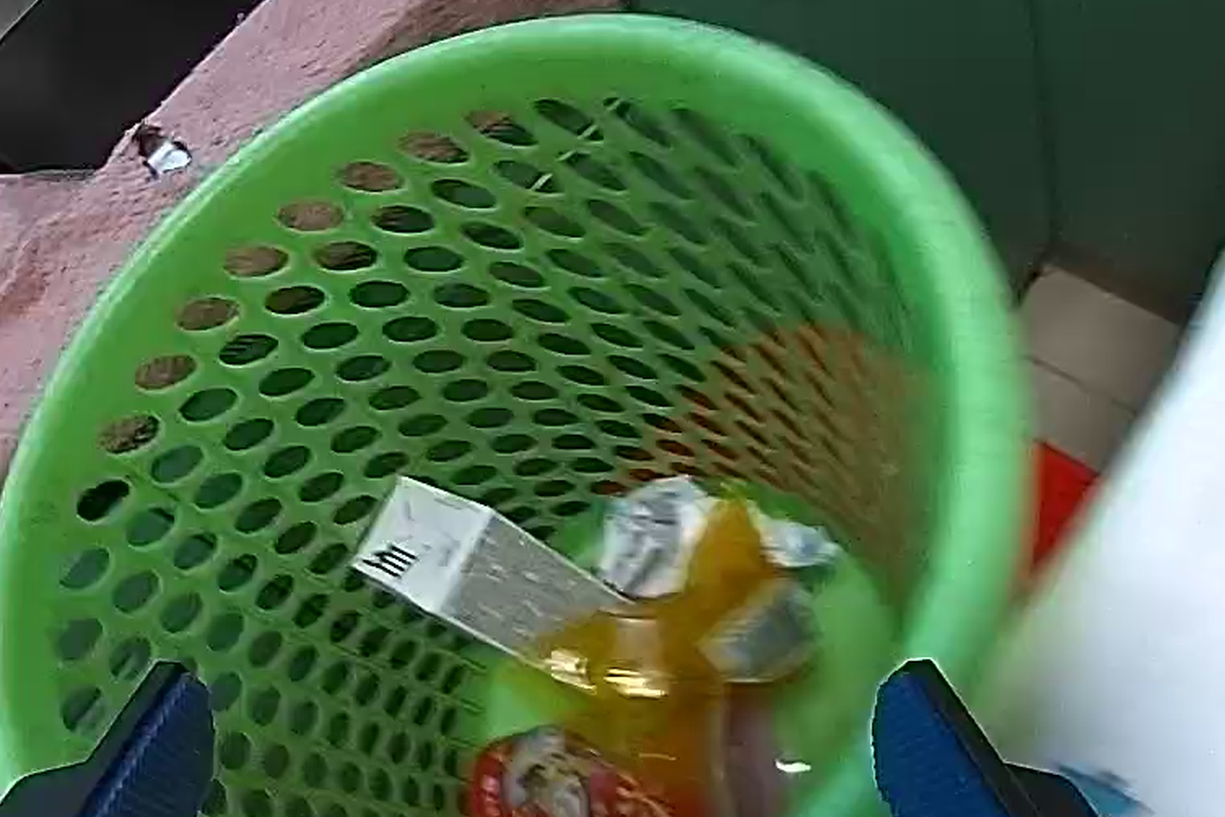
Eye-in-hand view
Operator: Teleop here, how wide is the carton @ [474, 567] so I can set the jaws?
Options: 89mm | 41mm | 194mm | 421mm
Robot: 41mm
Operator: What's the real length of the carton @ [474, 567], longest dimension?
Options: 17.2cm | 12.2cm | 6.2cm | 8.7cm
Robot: 8.7cm
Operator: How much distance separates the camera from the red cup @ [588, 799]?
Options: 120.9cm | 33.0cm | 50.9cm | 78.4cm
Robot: 33.0cm
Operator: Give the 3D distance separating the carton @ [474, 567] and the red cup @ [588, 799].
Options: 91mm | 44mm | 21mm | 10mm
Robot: 91mm
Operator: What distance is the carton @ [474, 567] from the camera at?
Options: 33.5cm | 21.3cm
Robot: 33.5cm
